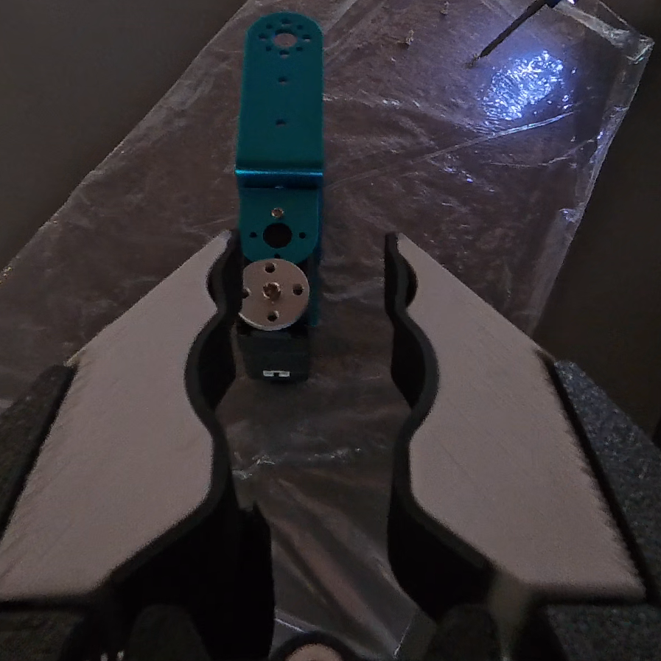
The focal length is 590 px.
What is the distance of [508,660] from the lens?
7.0 cm

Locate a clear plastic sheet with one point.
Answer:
(419,172)

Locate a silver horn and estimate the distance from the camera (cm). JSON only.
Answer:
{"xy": [275, 292], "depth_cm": 15.5}

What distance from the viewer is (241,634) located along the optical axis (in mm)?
171

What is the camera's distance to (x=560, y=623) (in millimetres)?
62

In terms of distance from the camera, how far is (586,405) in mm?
87

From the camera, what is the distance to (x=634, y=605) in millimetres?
64

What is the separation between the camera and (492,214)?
228 millimetres

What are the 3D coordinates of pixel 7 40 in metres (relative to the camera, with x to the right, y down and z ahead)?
(-0.143, -0.129, 0.254)

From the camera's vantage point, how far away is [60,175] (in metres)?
0.228

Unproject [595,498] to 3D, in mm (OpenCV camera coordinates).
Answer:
(32, 20, 74)

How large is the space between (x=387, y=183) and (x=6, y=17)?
191 millimetres

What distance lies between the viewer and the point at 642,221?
0.754 feet
